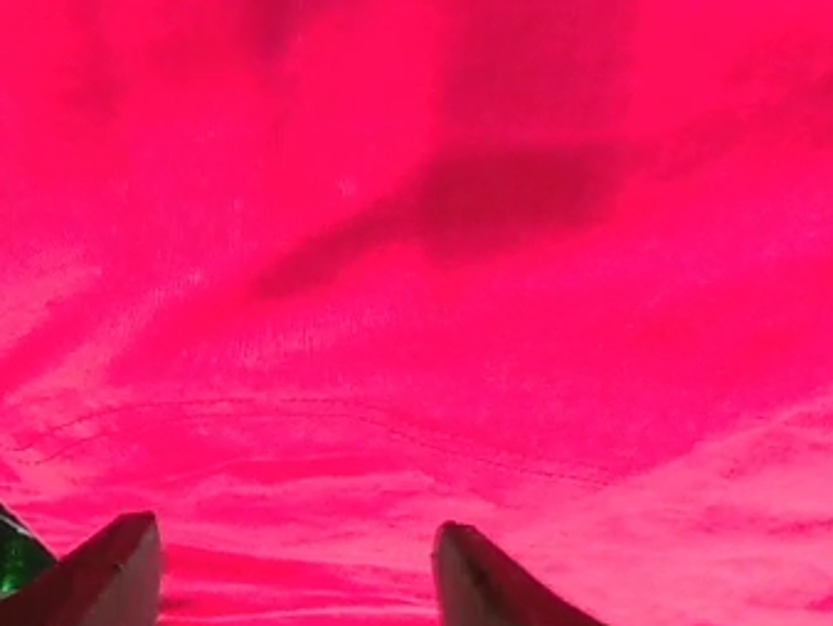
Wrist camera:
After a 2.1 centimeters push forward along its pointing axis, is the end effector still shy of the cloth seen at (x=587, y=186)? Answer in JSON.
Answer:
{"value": true}
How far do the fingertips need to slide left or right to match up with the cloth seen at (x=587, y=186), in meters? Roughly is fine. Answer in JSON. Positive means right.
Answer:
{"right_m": 0.04}
